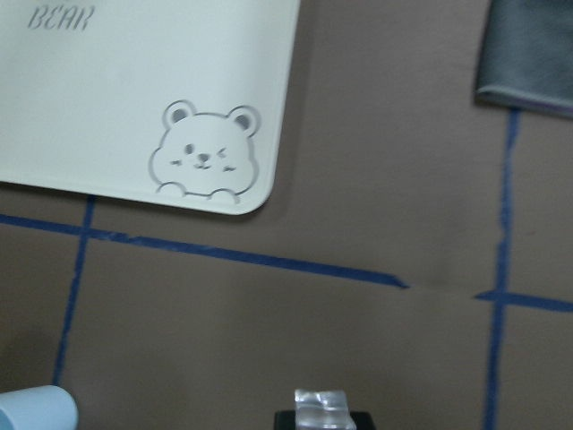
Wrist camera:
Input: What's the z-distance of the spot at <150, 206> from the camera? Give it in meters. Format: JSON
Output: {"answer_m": 0.416}
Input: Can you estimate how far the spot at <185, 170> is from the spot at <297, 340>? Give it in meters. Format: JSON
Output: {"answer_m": 0.197}
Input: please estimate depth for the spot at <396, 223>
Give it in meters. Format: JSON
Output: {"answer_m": 0.372}
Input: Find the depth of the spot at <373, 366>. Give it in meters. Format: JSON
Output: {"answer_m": 0.359}
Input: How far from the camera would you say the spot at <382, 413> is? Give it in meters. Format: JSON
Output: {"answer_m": 0.352}
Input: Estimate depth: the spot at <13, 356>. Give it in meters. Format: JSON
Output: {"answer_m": 0.422}
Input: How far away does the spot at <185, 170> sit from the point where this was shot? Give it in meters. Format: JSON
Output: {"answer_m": 0.413}
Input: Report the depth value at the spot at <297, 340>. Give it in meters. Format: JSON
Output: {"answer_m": 0.374}
